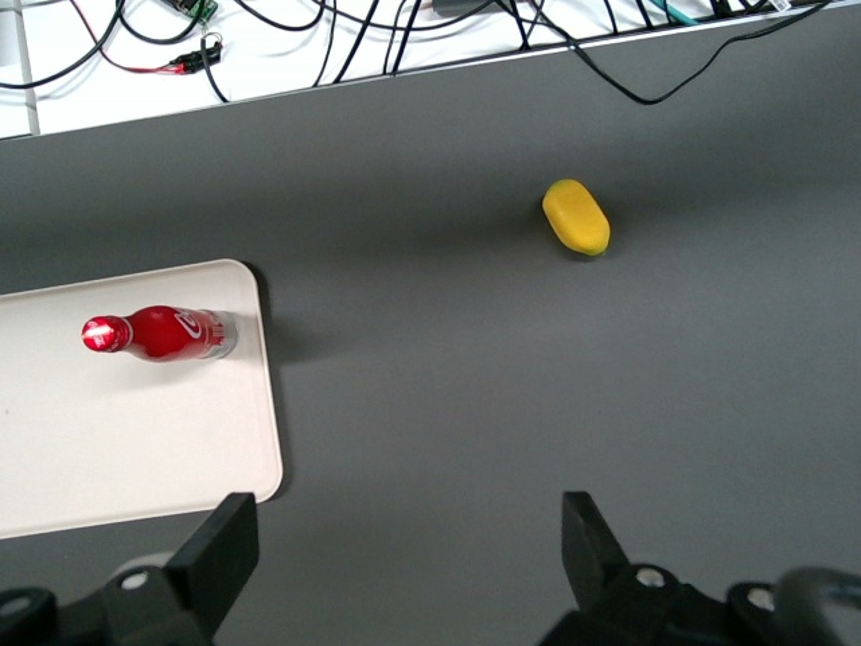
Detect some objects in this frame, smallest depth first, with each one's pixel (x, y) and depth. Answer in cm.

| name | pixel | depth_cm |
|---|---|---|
| red bottle | [160, 333] | 44.2 |
| yellow lemon | [575, 216] | 51.5 |
| white tray | [88, 439] | 57.4 |

